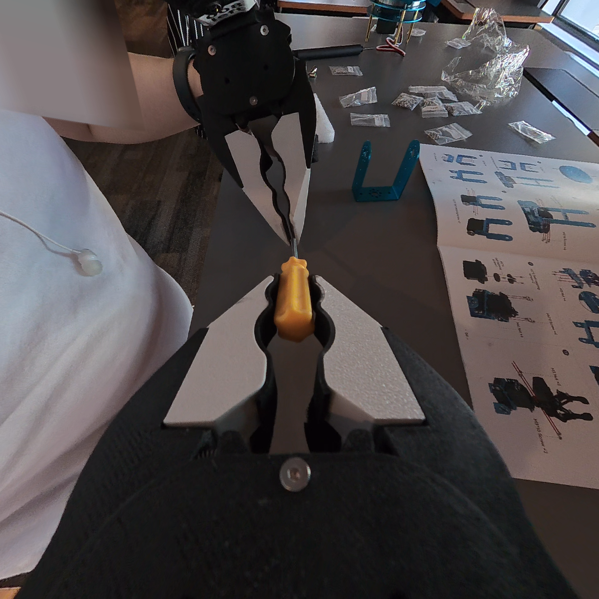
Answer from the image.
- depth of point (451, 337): 22 centimeters.
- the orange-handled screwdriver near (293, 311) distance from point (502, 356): 22 centimeters.
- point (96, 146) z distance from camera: 213 centimeters.
